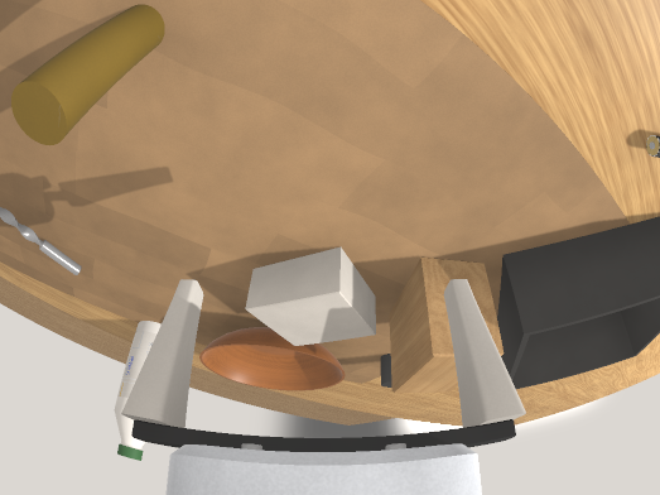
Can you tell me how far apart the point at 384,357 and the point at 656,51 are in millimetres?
412

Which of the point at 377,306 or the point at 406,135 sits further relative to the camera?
the point at 377,306

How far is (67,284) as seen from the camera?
0.335 metres

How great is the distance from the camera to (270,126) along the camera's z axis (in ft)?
0.573

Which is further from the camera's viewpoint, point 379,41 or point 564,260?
point 564,260

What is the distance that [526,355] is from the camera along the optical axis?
1.154 feet

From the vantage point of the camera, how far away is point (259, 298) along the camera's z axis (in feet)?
0.842

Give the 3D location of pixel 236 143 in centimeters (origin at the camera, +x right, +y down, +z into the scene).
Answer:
(-5.2, -5.8, 18.3)

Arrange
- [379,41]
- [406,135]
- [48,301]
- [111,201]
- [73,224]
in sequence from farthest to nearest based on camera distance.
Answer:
[48,301]
[73,224]
[111,201]
[406,135]
[379,41]

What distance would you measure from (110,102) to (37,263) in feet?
0.911

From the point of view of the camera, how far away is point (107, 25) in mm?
97

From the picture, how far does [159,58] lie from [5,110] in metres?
0.138

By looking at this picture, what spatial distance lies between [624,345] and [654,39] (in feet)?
1.139

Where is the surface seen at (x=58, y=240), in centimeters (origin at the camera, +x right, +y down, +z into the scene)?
(-26.1, -0.5, 26.5)

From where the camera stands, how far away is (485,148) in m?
0.178

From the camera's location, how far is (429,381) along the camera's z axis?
0.257 metres

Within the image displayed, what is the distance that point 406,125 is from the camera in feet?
0.560
